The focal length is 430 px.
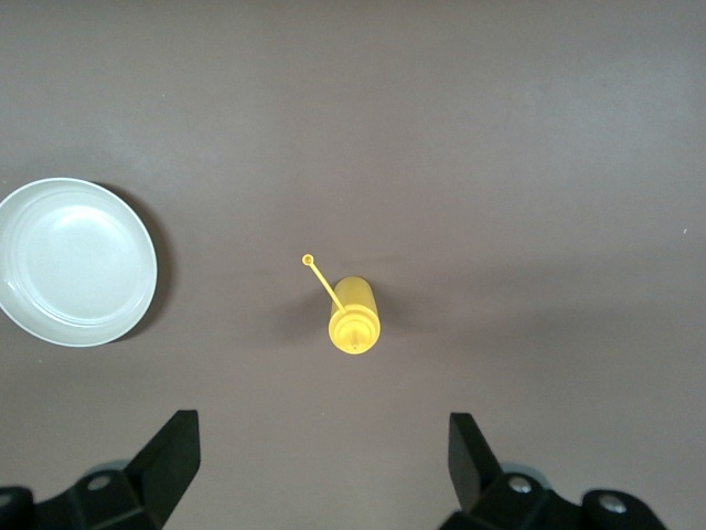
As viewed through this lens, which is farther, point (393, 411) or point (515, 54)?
point (393, 411)

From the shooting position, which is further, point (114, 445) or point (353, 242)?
point (114, 445)

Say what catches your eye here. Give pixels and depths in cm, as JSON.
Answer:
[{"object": "bottle", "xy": [353, 311], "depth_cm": 38.5}]

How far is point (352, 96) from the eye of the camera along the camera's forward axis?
488 millimetres

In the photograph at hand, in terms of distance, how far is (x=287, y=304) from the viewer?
52.8 cm

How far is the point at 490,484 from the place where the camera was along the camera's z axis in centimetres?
11.0

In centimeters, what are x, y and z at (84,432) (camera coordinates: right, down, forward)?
(-35.4, 21.6, 55.2)

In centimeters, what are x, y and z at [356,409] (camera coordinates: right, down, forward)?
(0.1, 18.4, 55.3)

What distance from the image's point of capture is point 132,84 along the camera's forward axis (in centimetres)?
48.2

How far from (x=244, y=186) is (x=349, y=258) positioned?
0.151m

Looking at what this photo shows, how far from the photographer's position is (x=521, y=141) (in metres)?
0.500

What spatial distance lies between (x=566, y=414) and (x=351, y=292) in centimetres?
35.0

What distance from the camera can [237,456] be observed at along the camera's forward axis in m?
0.562

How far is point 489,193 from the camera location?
0.509 metres

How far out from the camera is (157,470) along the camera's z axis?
0.388 feet

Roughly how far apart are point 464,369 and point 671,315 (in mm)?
272

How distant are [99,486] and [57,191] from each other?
494mm
